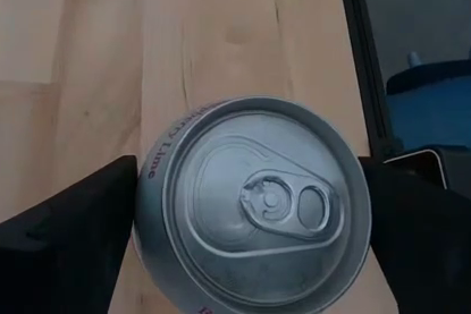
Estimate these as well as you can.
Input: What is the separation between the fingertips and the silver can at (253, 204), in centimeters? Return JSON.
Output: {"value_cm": 1.9}
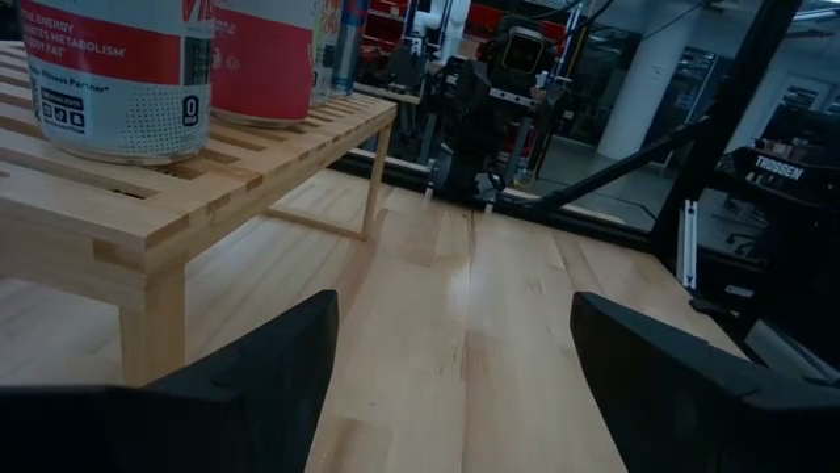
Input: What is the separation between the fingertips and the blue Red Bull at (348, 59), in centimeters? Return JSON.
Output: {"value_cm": 35.5}
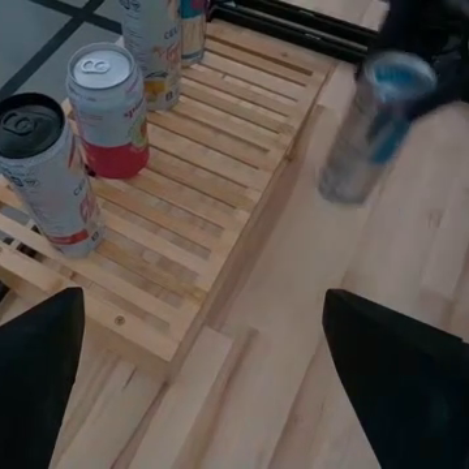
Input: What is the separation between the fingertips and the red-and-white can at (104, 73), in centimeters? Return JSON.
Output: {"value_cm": 28.6}
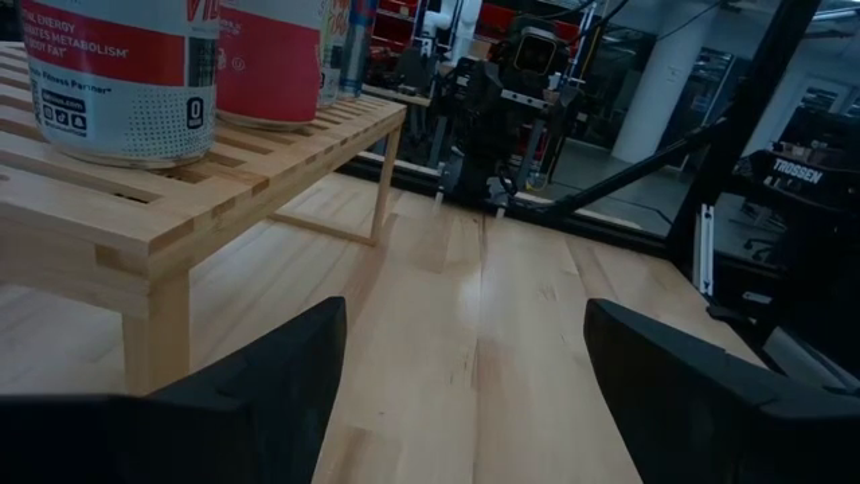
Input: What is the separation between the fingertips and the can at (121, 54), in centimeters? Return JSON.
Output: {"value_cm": 13.9}
